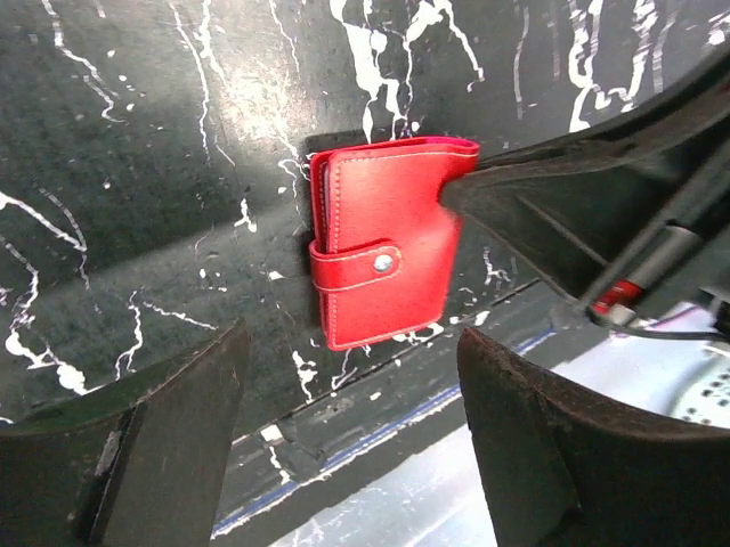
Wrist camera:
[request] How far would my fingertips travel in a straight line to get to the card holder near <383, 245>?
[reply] ~7.0 cm.
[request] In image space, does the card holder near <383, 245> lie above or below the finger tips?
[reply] Above.
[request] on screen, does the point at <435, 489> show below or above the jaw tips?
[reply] Below.
